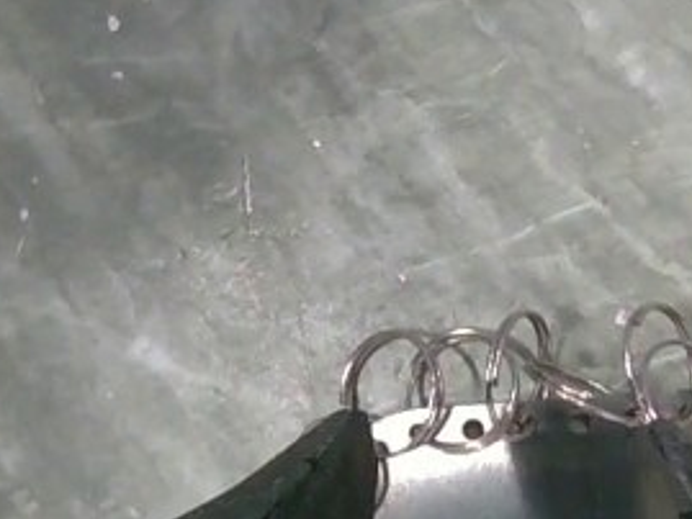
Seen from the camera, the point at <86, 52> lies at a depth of 23 cm.
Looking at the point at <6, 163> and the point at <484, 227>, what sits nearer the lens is the point at <484, 227>.
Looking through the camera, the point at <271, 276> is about 21 cm away.
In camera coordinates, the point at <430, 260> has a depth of 20 cm.
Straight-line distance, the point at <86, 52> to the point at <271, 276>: 6 cm.
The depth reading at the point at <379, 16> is 21 cm.
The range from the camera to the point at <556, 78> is 19 cm.
